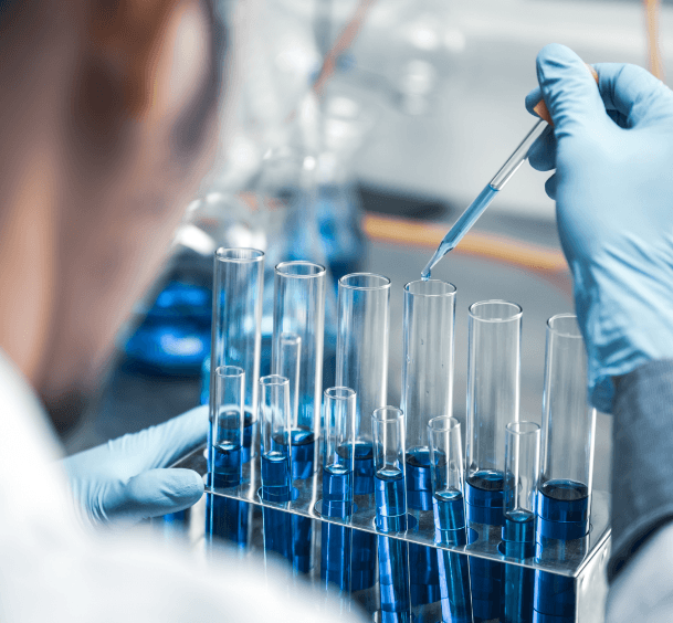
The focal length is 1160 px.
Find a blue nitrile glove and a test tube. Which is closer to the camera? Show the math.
Blue nitrile glove: pixel (138, 473), depth ~ 49.5 cm
Test tube: pixel (418, 415), depth ~ 44.4 cm
Depths: 44.4 < 49.5
Closer: test tube
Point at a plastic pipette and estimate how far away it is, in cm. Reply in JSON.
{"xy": [492, 187], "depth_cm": 46.0}
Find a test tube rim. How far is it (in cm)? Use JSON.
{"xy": [365, 287], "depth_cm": 44.2}
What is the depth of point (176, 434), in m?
0.511
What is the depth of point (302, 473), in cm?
46.0
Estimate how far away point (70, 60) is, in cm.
64.4
